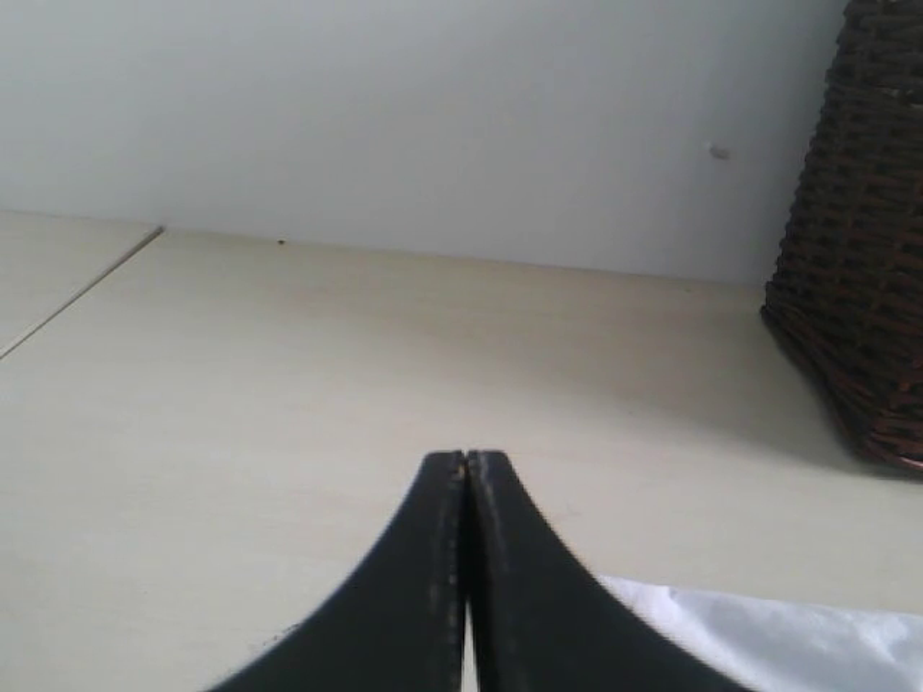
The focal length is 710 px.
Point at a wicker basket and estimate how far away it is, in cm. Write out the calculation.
Position in the image: (844, 291)
Edges: (842, 30), (842, 427)
Apparent span = 427 - 30 = 397 px
Real span ~ 28.2 cm
Distance from the camera = focal length * real span / apparent span = 710 * 28.2 / 397 = 50.4 cm
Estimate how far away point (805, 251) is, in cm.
55.0
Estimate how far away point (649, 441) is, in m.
0.466
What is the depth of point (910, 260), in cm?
42.3
